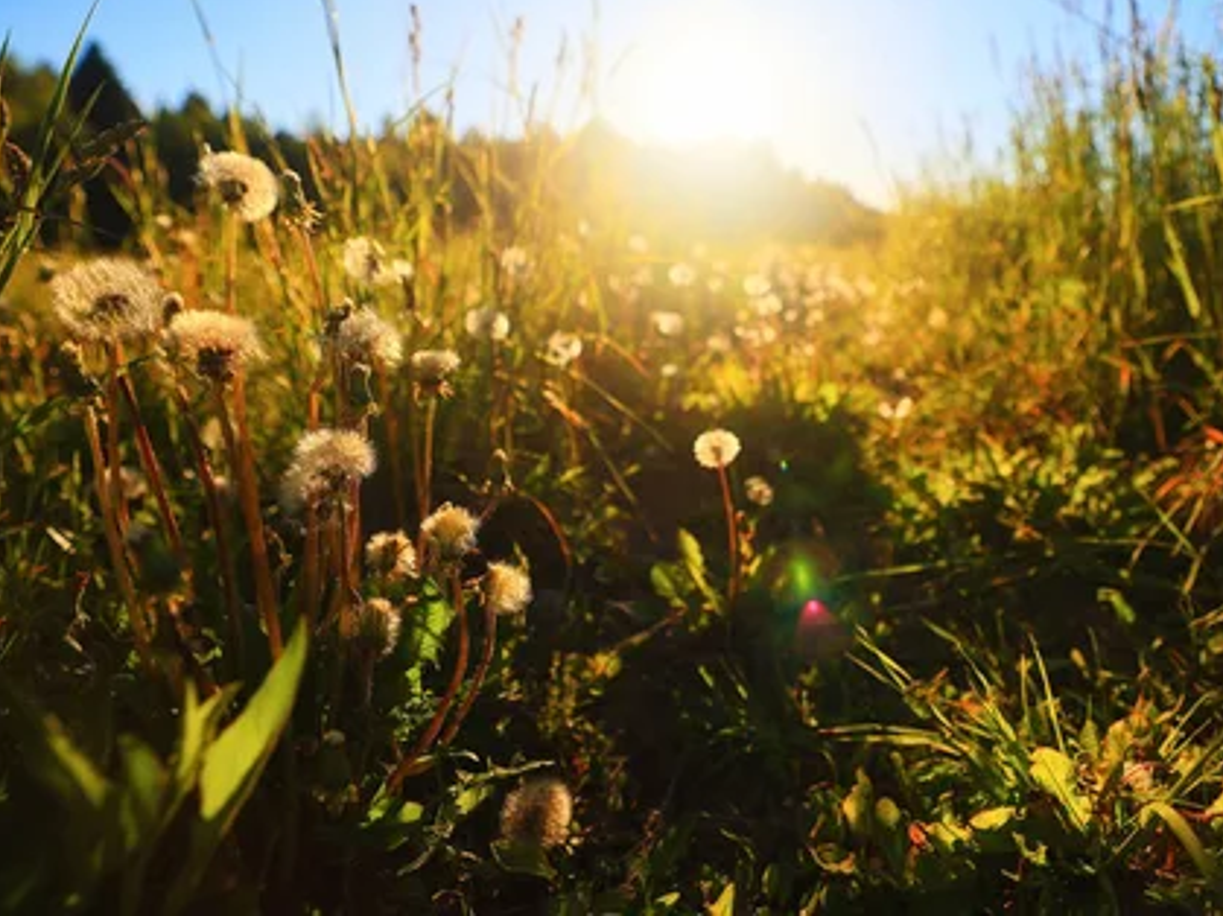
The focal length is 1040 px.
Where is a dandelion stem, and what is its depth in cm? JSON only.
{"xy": [217, 535], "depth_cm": 41.3}
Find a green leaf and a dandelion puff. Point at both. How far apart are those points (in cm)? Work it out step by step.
Green leaf: at (252, 736), depth ~ 31.0 cm
Dandelion puff: at (109, 301), depth ~ 40.1 cm
Difference in the image plane ~ 16.5 cm
Depth difference = 40.1 - 31.0 = 9.1 cm
Straight-line distance = sqrt(difference in the image plane**2 + depth difference**2) = sqrt(16.5**2 + 9.1**2) = 18.8 cm
